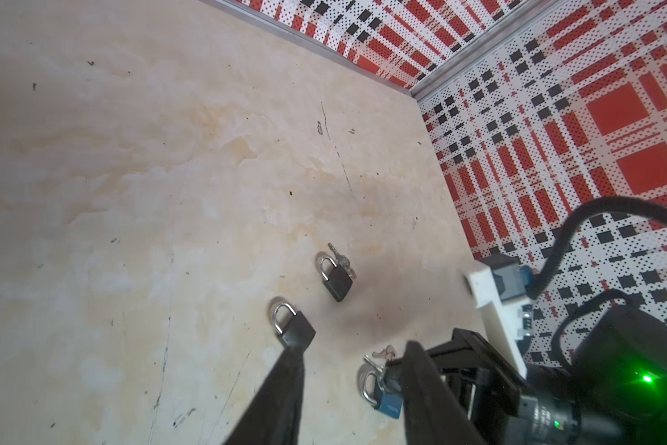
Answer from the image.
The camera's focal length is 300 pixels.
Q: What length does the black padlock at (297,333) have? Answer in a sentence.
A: The real-world length of the black padlock at (297,333) comes to approximately 5.0 cm.
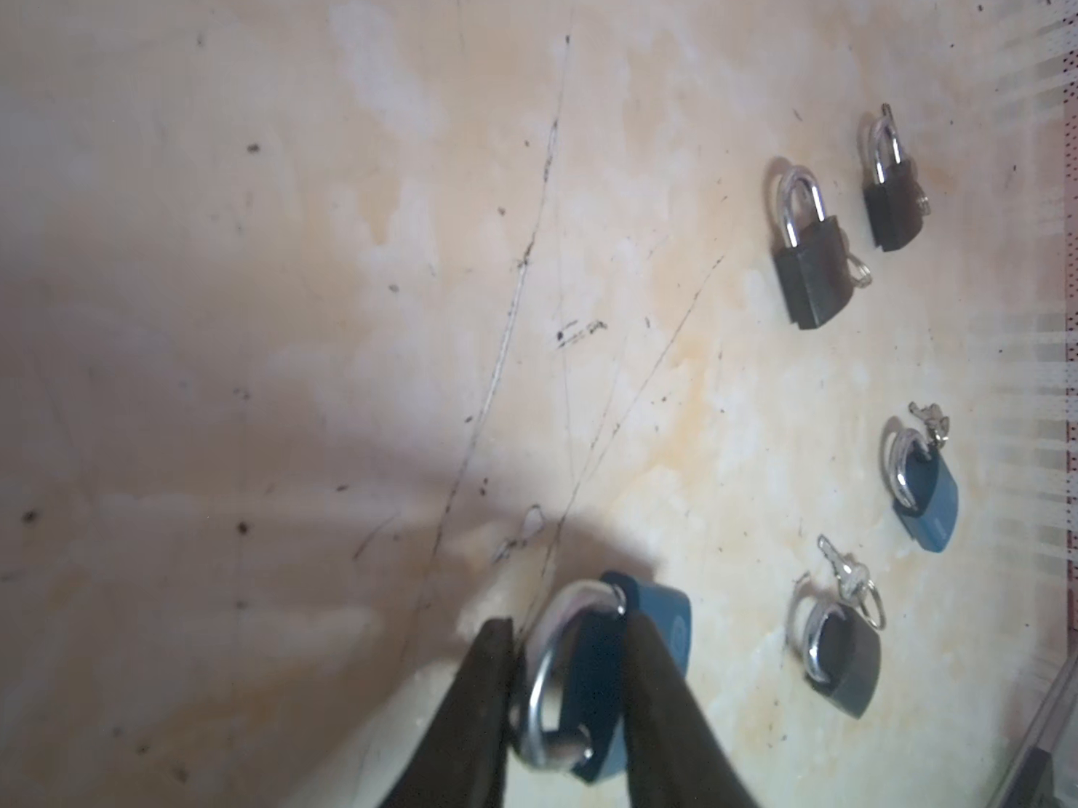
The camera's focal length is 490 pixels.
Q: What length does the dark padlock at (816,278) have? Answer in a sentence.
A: The real-world length of the dark padlock at (816,278) comes to approximately 4.2 cm.
